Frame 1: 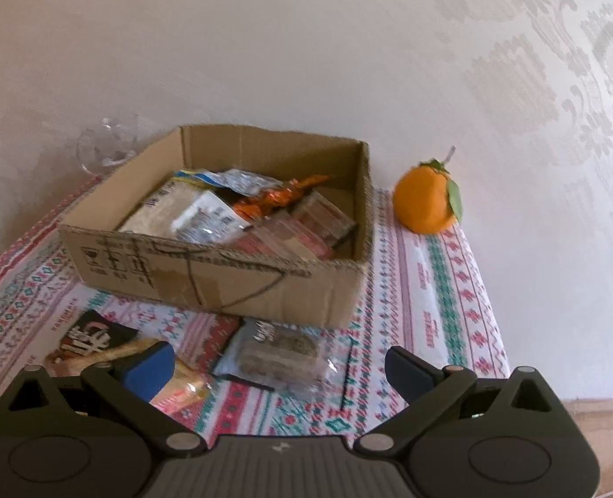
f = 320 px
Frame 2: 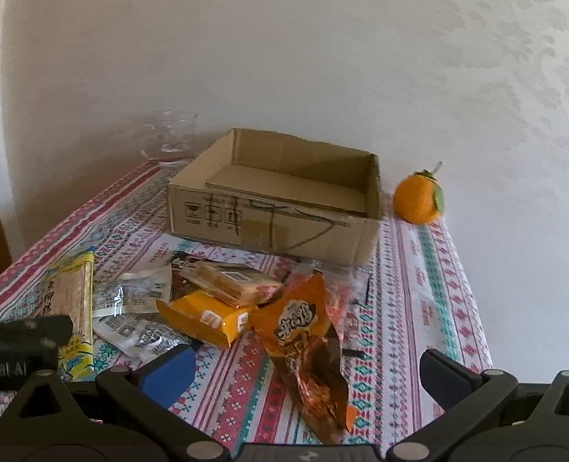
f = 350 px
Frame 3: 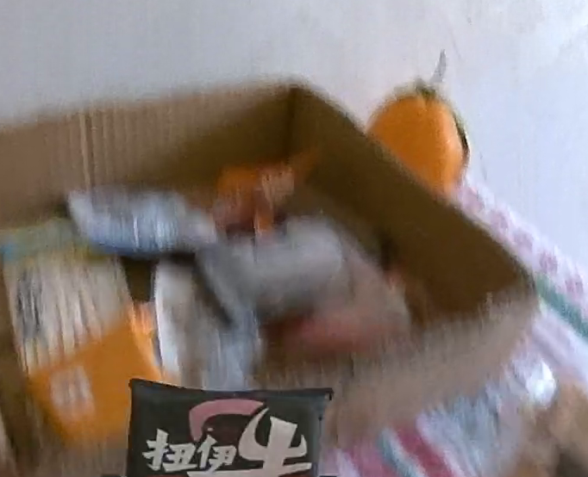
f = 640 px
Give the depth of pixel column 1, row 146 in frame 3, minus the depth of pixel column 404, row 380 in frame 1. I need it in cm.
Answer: 26 cm
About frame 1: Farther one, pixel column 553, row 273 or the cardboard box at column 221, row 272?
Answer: pixel column 553, row 273
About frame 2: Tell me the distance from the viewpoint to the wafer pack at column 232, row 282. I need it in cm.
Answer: 29 cm
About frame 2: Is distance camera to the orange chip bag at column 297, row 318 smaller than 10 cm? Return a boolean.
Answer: false
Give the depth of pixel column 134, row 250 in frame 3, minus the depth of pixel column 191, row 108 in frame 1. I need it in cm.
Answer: -9 cm
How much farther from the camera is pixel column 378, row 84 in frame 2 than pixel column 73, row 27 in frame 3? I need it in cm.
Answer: 15 cm
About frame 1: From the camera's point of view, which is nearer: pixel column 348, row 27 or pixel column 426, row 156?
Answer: pixel column 348, row 27
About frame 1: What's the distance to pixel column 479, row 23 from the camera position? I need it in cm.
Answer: 30 cm
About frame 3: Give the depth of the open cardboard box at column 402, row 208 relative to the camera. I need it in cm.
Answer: 38 cm
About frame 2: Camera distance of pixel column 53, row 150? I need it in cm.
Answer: 72 cm
